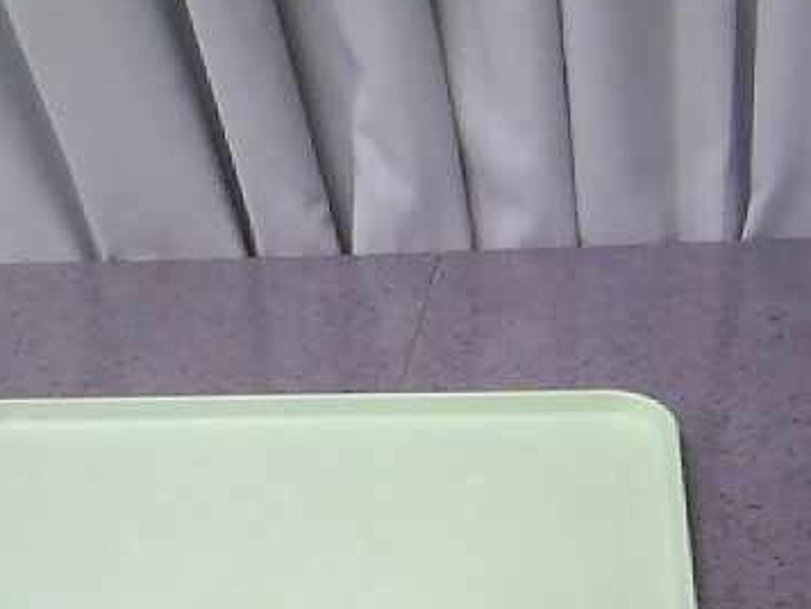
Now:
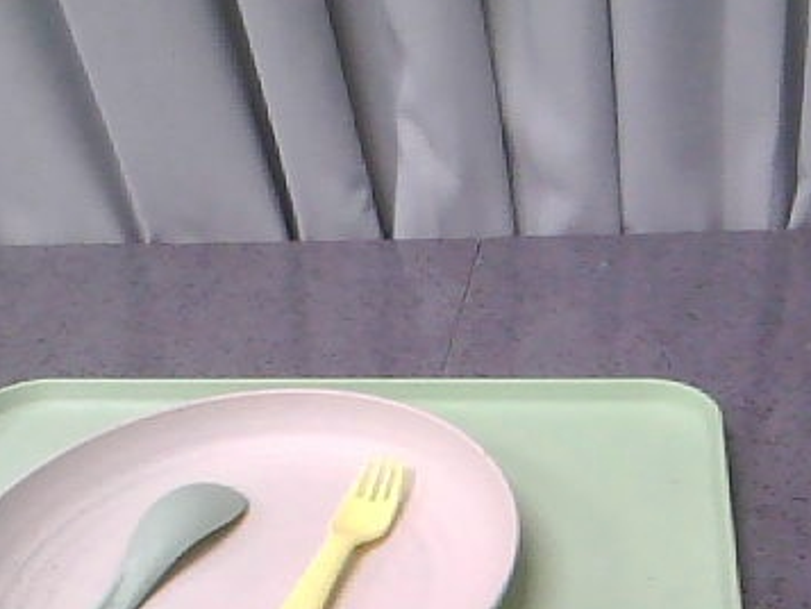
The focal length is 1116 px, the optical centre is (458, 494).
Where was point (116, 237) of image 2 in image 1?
[73, 255]
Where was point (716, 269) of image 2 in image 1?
[672, 281]
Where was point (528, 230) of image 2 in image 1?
[485, 244]
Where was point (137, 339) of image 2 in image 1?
[94, 358]
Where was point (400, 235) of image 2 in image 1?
[359, 250]
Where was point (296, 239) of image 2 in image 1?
[255, 256]
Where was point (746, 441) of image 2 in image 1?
[701, 451]
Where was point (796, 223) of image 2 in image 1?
[749, 235]
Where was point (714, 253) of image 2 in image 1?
[669, 265]
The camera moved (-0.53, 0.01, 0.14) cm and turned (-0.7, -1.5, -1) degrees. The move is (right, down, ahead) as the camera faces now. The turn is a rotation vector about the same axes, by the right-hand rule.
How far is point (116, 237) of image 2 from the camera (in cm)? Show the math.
In image 1: (73, 255)
Lens distortion: small
With the camera's turn undone = (73, 255) rotated by (0.7, 1.5, 1) degrees = (109, 236)
Disparity in x = 109 - 116 = -7 px, too small to triangulate
Estimated depth ≈ 78.5 cm
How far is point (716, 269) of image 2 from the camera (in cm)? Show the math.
In image 1: (672, 281)
Lens distortion: small
With the camera's turn undone = (672, 281) rotated by (0.7, 1.5, 1) degrees = (707, 270)
Disparity in x = 707 - 716 = -9 px, too small to triangulate
Estimated depth ≈ 66.8 cm
